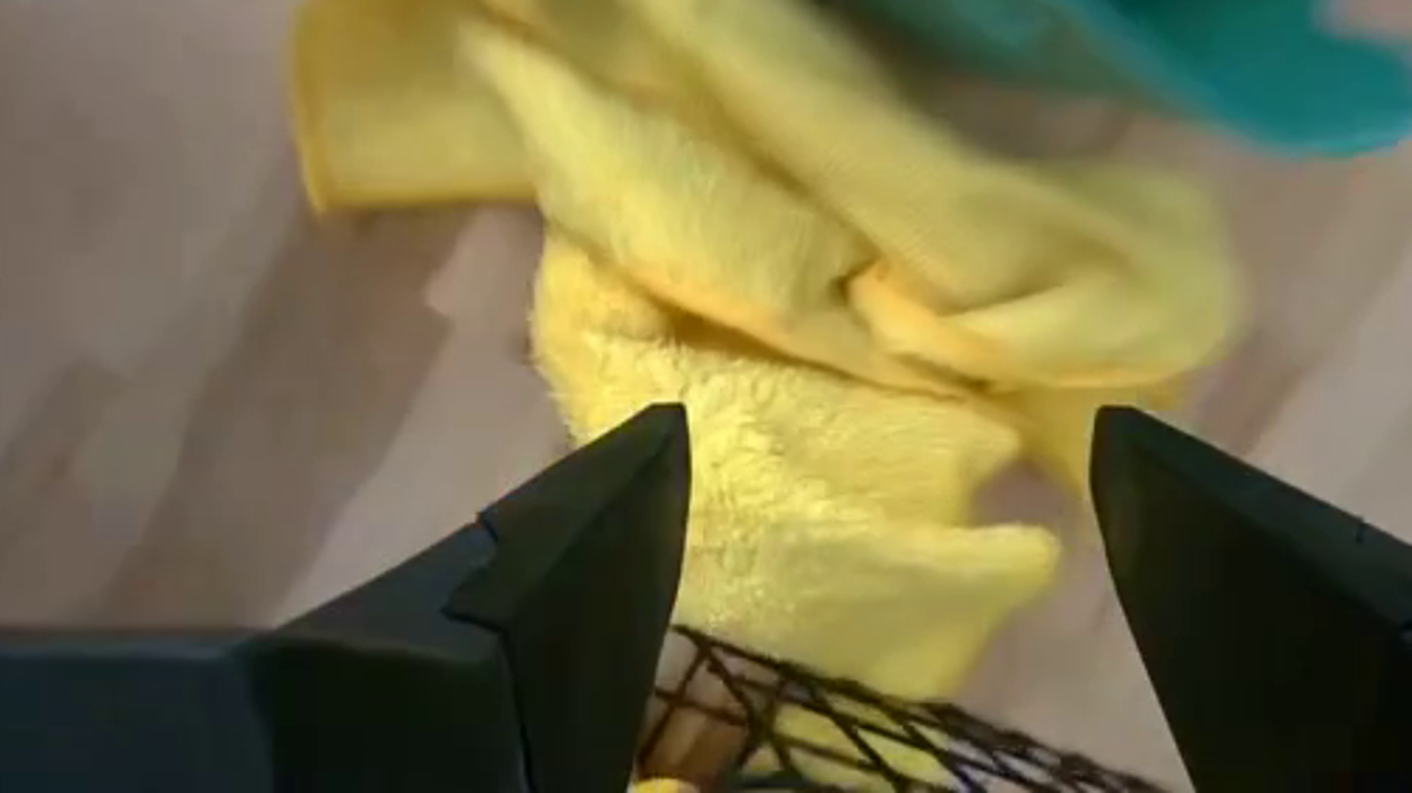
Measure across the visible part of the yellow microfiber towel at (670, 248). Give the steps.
Real span: about 18.2 cm
Opposite edges: (299, 28), (1017, 454)
Apparent span = sqrt((1017 - 299)^2 + (454 - 28)^2) = 835 px
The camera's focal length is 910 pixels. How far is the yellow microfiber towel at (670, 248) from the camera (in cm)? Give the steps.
Depth = focal length * real span / apparent span = 910 * 18.2 / 835 = 19.8 cm
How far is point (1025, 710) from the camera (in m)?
0.313
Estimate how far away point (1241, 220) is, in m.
0.304
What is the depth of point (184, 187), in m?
0.206
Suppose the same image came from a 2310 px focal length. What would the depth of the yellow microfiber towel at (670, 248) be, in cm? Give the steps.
Depth = focal length * real span / apparent span = 2310 * 18.2 / 835 = 50.3 cm
